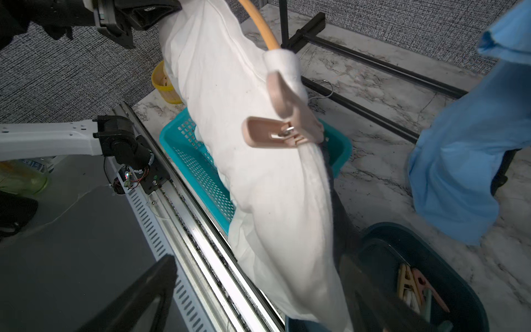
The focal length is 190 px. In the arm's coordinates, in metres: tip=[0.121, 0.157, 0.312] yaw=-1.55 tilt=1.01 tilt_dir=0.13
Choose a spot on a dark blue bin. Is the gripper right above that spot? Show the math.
Dark blue bin: at (465, 289)
Going straight down, the gripper lands at: (287, 276)
Error right in the image ≈ 0.242 m
Error up in the image ≈ -0.013 m
Image right, in the arm's axes = (cos(yaw), sin(yaw)) = (cos(-1.55), sin(-1.55)) = (0.021, -1.000)
Image up, in the arm's axes = (-sin(yaw), cos(yaw)) = (1.000, 0.021)
Move = error right * image right + error up * image up = 0.242 * (0.021, -1.000) + (-0.013) * (1.000, 0.021) = (-0.008, -0.242) m
New position = tip + move = (0.121, 0.157) + (-0.008, -0.242) = (0.113, -0.085) m
Distance to move = sqrt((-0.008)^2 + (-0.242)^2) = 0.242 m
Lined up (within 0.02 m)? 0.242 >= 0.02, so no
